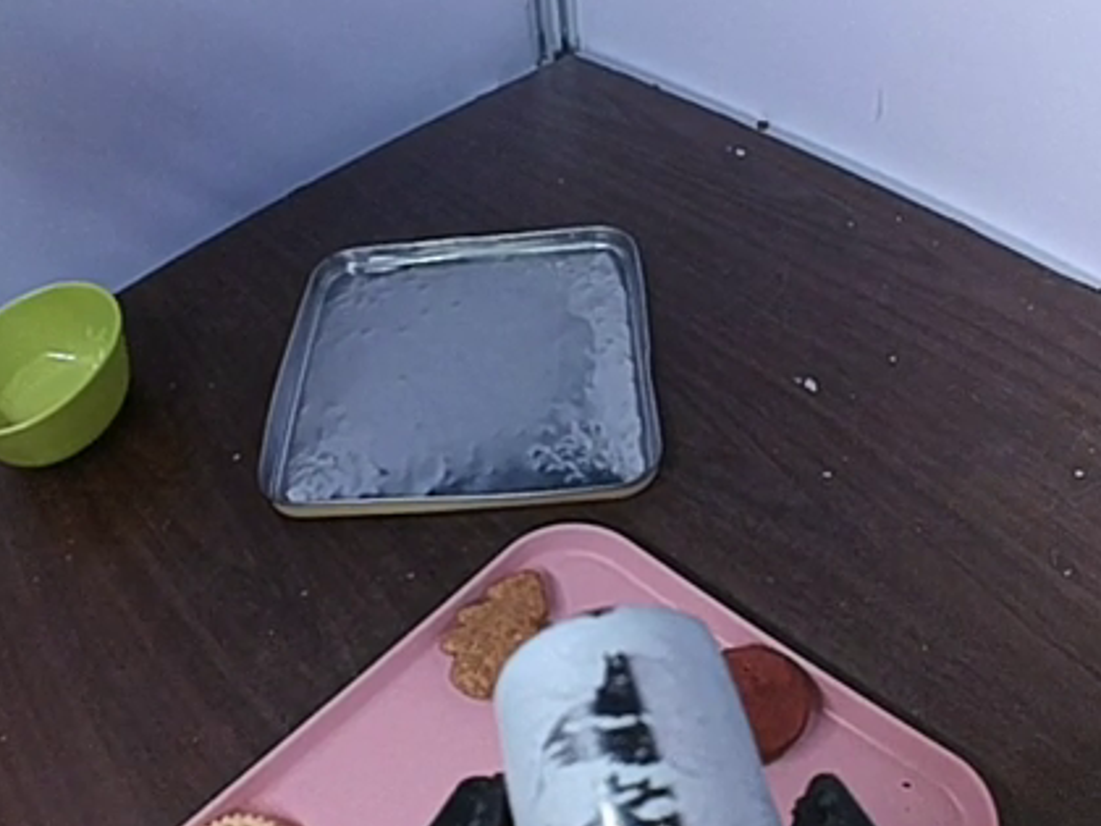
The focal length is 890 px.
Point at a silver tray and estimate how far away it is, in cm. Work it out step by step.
Position in the image: (462, 371)
Edge pixels: (276, 388), (647, 358)
Span in pixels = √((647 - 276)² + (388 - 358)²) = 372 px
Real span ≈ 19.0 cm
Depth = focal length · real span / span in pixels = 890 · 19.0 / 372 = 45.5 cm
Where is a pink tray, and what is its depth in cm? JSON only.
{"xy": [357, 777], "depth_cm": 28.6}
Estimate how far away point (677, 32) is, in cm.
65.2
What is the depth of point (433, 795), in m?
0.28
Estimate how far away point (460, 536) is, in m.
0.37
